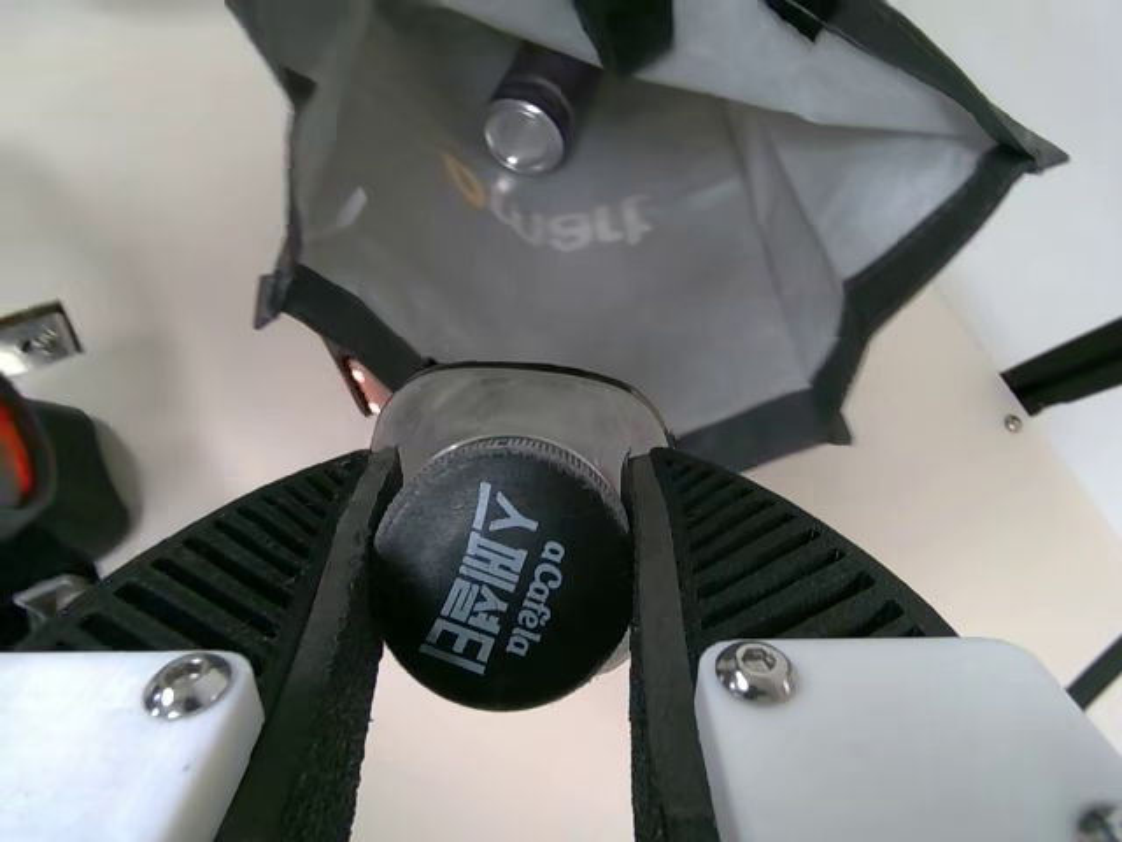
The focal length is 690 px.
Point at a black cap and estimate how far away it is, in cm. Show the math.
Position in the image: (504, 548)
Endpoints: (504, 437), (504, 709)
Size in the image = 709 - 437 = 272 px
Actual size ≈ 3.8 cm
Depth = focal length · actual size / size in the image = 690 · 3.8 / 272 = 9.6 cm
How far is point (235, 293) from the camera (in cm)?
42.7
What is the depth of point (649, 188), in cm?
44.2
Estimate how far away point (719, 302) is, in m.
0.363
